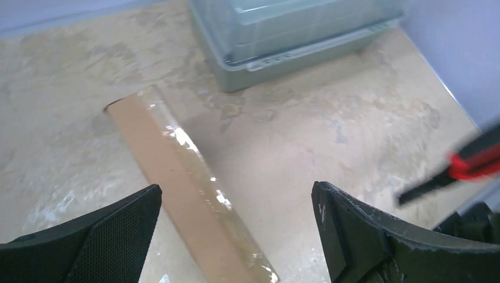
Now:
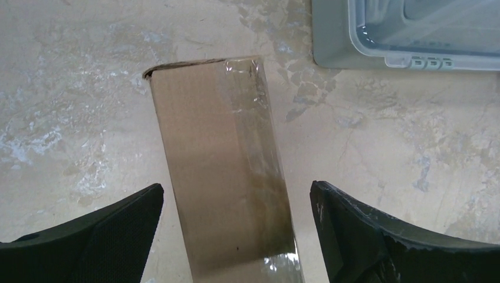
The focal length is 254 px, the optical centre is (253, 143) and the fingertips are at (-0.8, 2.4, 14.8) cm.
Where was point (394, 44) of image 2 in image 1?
[248, 58]
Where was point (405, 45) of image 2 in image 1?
[255, 56]
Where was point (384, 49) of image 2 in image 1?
[244, 63]
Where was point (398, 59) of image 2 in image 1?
[255, 65]
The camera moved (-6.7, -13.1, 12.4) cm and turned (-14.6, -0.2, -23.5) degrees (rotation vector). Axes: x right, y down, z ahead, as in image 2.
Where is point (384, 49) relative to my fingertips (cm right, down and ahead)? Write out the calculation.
Match in image 1: (244, 63)
Lens distortion: small
Corrected for the turn = (244, 63) rotated by (14.6, 0.2, 23.5) degrees = (295, -10)
Shift in x = 295 − 384 = -89 px
Pixels from centre = 295 − 253 = 42 px
Depth = (focal length × move right − pixels from centre × move ahead) ÷ shift = (254 × (-6.7) − 42 × 12.4) ÷ (-89) = (-1701.8 − 520.8) ÷ (-89) = -2222.6 ÷ (-89) = 25.0 cm
Right of the camera ≈ 13.1 cm
Down from the camera ≈ -9.3 cm
From the fingertips = (right, down, depth) − fingertips = (13.1, -9.3, 25.0) − (-0.8, 2.4, 14.8) = (13.9, -11.7, 10.2) cm
Between the fingers? no
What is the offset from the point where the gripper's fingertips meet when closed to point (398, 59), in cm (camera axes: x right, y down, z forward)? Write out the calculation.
Match in image 1: (255, 65)
Lens distortion: small
Corrected for the turn = (255, 65) rotated by (14.6, 0.2, 23.5) degrees = (305, -3)
Shift in x = 305 − 398 = -93 px
Pixels from centre = 305 − 253 = 52 px
Depth = (focal length × move right − pixels from centre × move ahead) ÷ shift = (254 × (-6.7) − 52 × 12.4) ÷ (-93) = (-1701.8 − 644.8) ÷ (-93) = -2346.6 ÷ (-93) = 25.2 cm
Right of the camera ≈ 14.5 cm
Down from the camera ≈ -8.5 cm
From the fingertips = (right, down, depth) − fingertips = (14.5, -8.5, 25.2) − (-0.8, 2.4, 14.8) = (15.3, -10.9, 10.4) cm
Between the fingers? no
